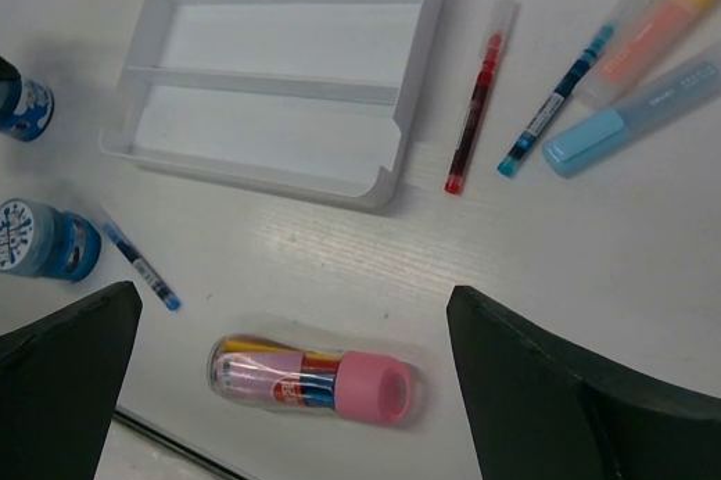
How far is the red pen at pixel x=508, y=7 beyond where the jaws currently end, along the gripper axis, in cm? Roughly 27.7 cm
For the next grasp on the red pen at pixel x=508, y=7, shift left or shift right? Right
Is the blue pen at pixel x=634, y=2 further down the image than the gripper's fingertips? No
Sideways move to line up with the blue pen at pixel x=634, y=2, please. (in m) 0.208 m right
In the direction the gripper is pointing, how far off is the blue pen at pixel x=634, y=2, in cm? Roughly 24.7 cm
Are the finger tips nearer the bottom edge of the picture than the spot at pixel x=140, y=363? No
